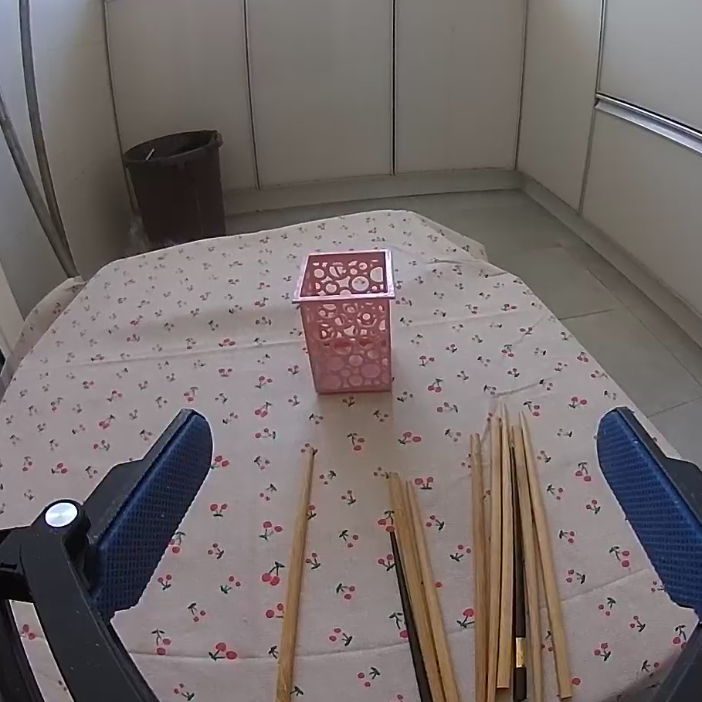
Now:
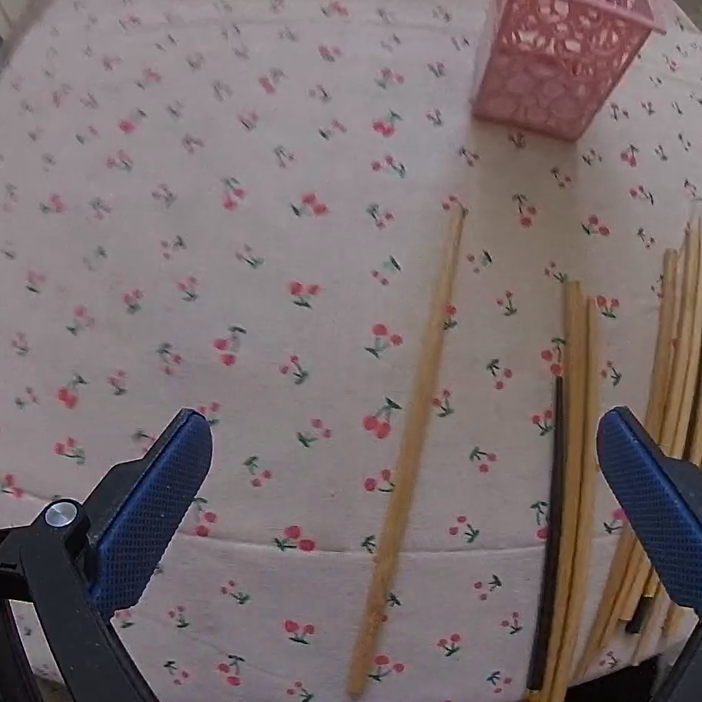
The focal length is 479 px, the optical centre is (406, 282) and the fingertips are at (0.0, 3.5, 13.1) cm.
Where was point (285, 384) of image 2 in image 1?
[210, 560]
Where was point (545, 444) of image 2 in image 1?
[391, 575]
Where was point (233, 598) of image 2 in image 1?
[183, 697]
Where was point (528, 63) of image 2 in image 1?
[333, 349]
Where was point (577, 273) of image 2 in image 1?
[397, 469]
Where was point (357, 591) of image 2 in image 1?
[270, 686]
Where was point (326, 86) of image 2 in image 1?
[224, 393]
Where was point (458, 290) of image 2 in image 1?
[315, 496]
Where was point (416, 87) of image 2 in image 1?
[280, 384]
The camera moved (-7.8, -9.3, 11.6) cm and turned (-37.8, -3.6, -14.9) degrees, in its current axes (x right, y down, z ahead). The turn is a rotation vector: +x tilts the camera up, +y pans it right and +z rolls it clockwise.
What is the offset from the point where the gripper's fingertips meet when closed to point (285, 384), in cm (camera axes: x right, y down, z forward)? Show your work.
Match in image 1: (210, 560)
Lens distortion: too large to triangulate
Depth by eye ≈ 20.1 cm
Right of the camera ≈ -5.3 cm
Down from the camera ≈ 4.5 cm
Offset = (right, down, depth) - fingertips = (-5.3, 4.5, 20.1) - (0.0, 3.5, 13.1) = (-5.3, 1.0, 7.0) cm
Between the fingers? no
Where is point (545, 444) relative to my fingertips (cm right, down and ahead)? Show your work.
Match in image 1: (391, 575)
Lens distortion: too large to triangulate
Depth by eye ≈ 20.6 cm
Right of the camera ≈ 6.4 cm
Down from the camera ≈ 7.5 cm
Offset = (right, down, depth) - fingertips = (6.4, 7.5, 20.6) - (0.0, 3.5, 13.1) = (6.4, 4.0, 7.5) cm
Between the fingers? no
